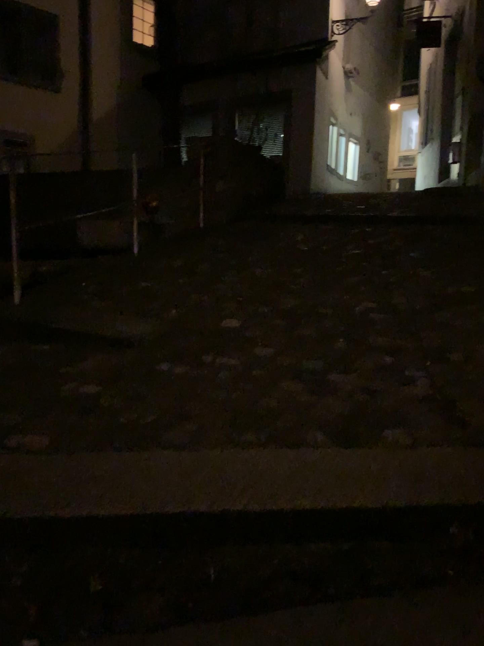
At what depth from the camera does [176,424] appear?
177cm

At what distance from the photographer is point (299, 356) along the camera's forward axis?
236 cm

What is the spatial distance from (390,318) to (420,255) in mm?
1459

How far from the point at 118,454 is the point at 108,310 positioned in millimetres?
1458

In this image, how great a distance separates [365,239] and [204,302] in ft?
6.89

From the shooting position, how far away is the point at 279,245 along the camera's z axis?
4.36m

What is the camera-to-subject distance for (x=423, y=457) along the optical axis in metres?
1.63

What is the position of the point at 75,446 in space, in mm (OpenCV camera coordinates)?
(-494, 391, 1602)

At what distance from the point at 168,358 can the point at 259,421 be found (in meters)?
0.67

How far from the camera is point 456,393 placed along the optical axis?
2.03 m

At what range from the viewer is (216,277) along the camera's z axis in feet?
11.3

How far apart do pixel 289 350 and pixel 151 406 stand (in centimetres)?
76

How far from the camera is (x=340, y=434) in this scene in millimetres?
1745

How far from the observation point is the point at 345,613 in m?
1.14

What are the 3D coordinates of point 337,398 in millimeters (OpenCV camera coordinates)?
(359, 306, 1985)

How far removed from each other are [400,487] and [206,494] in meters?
0.54

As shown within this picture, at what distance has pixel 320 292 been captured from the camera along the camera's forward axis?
10.5 feet

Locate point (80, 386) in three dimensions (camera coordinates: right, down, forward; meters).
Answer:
(-0.62, 0.27, 2.06)
